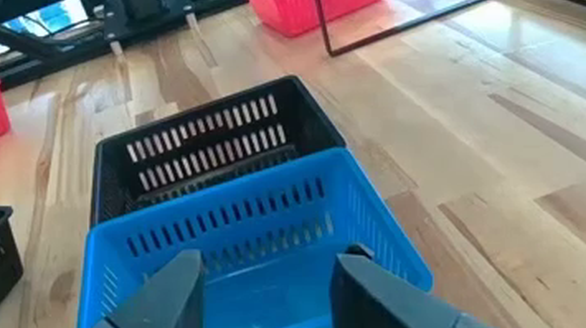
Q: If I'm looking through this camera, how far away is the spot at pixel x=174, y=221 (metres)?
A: 0.297
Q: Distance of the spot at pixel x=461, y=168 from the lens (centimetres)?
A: 35.8
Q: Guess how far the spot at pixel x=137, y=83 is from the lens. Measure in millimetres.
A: 592
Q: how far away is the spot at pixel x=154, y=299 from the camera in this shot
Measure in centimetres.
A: 7.7
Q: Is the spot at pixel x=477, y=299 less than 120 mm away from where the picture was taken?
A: no
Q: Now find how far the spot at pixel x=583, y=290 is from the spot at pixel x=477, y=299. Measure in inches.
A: 1.8
